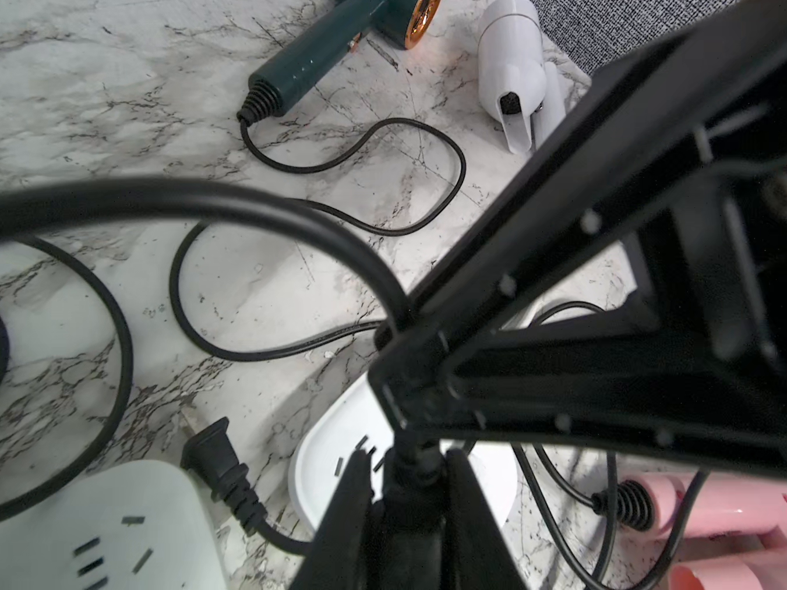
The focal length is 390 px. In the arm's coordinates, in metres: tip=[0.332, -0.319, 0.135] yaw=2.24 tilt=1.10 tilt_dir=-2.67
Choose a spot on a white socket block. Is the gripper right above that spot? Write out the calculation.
White socket block: at (330, 454)
Where the gripper would land: (398, 468)
Gap right in the image: about 0.002 m
Gap up in the image: about 0.015 m
Image right, in the arm's axes = (cos(yaw), sin(yaw)) = (cos(2.24), sin(2.24)) = (-0.620, 0.784)
Image up, in the arm's axes = (-sin(yaw), cos(yaw)) = (-0.784, -0.620)
Move = gap right * image right + gap up * image up = 0.002 * (-0.620, 0.784) + 0.015 * (-0.784, -0.620) = (-0.013, -0.008) m
Goal = tip + move = (0.332, -0.319) + (-0.013, -0.008) = (0.319, -0.327) m
Length of the move = sqrt((-0.013)^2 + (-0.008)^2) = 0.015 m
Lined up (within 0.02 m)? 0.015 < 0.02, so yes
